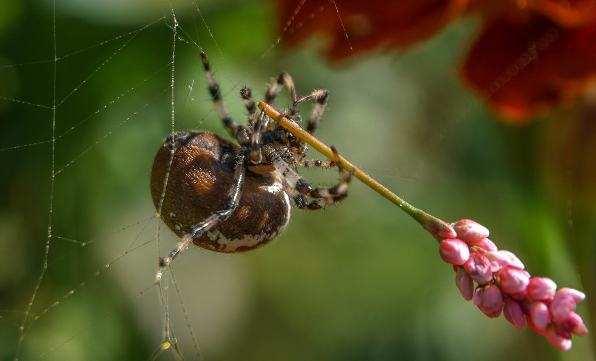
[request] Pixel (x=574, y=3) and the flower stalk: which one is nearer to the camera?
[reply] the flower stalk
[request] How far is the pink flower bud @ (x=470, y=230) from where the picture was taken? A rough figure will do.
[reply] 2 in
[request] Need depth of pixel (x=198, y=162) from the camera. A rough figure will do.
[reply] 3 in
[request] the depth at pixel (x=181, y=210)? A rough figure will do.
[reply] 3 in
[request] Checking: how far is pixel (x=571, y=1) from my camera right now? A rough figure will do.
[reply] 3 in
